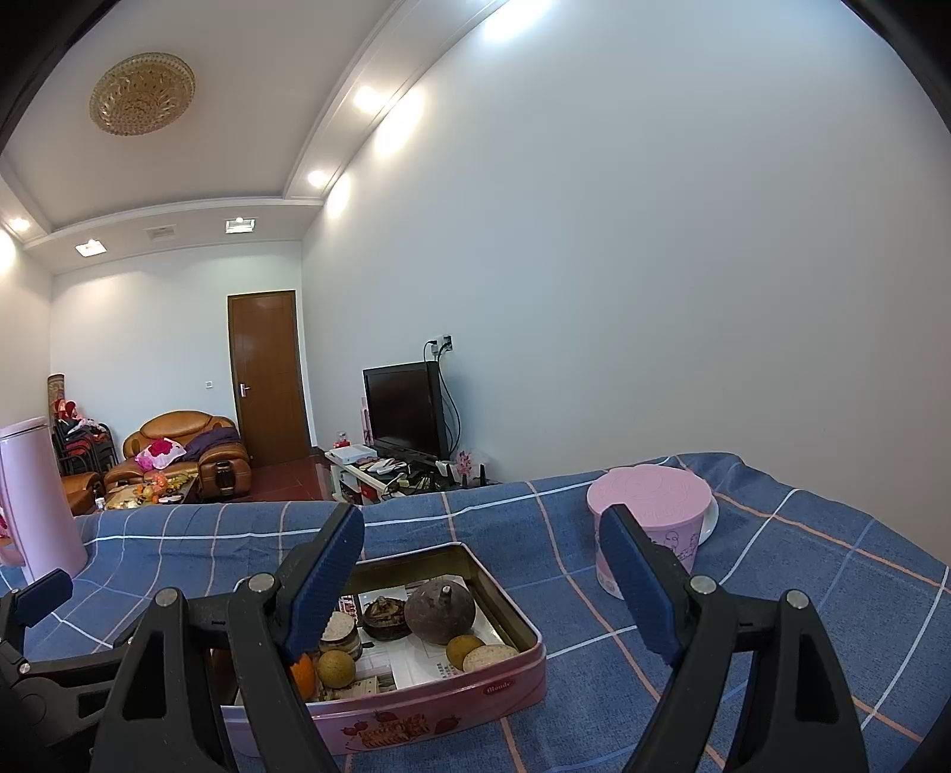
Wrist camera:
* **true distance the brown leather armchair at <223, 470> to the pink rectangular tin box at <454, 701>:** 3.37m
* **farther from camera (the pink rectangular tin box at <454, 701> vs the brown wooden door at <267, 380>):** the brown wooden door
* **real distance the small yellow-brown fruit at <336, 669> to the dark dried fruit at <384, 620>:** 0.06m
